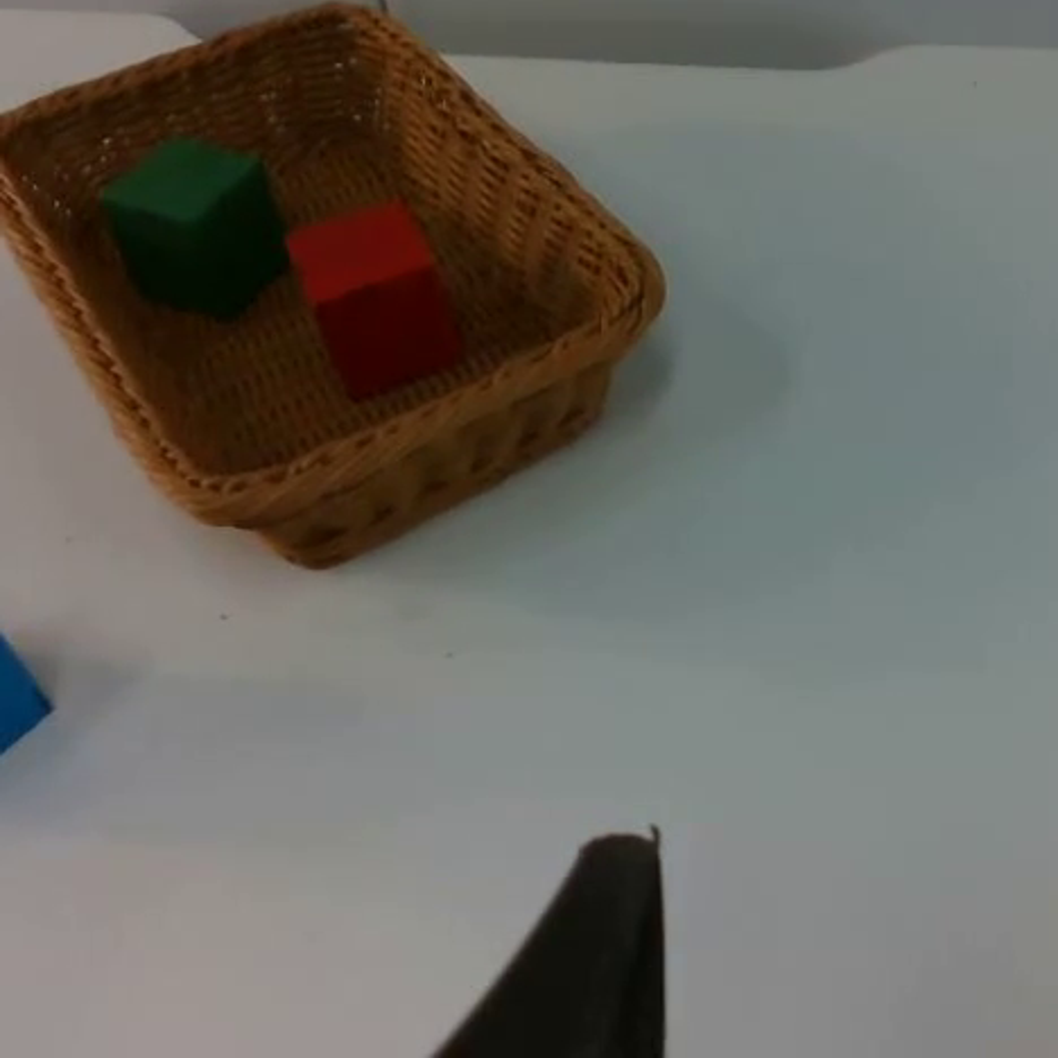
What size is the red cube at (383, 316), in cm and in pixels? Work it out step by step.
Real size ≈ 6.8 cm
Opposite edges: (346, 216), (408, 381)
Size in the image = √((408 - 346)² + (381 - 216)²) = 176 px
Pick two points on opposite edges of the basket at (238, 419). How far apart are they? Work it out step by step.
Real size ≈ 19.7 cm
Opposite edges: (95, 389), (525, 139)
Size in the image = √((525 - 95)² + (389 - 139)²) = 497 px
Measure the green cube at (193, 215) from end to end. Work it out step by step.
Real size ≈ 7.6 cm
Opposite edges: (167, 143), (230, 318)
Size in the image = √((230 - 167)² + (318 - 143)²) = 186 px
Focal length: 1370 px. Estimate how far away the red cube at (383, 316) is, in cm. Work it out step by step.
Depth = focal length · real size / size in the image = 1370 · 6.8 / 176 = 52.9 cm
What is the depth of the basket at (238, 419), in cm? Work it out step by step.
Depth = focal length · real size / size in the image = 1370 · 19.7 / 497 = 54.3 cm
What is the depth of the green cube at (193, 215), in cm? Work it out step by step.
Depth = focal length · real size / size in the image = 1370 · 7.6 / 186 = 56.0 cm
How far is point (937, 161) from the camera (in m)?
0.661
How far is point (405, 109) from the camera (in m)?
0.634
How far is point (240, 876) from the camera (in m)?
0.433
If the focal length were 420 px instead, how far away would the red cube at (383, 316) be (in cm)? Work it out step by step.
Depth = focal length · real size / size in the image = 420 · 6.8 / 176 = 16.2 cm
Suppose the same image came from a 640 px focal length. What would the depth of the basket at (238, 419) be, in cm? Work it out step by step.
Depth = focal length · real size / size in the image = 640 · 19.7 / 497 = 25.4 cm
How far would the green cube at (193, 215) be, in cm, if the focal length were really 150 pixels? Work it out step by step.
Depth = focal length · real size / size in the image = 150 · 7.6 / 186 = 6.1 cm
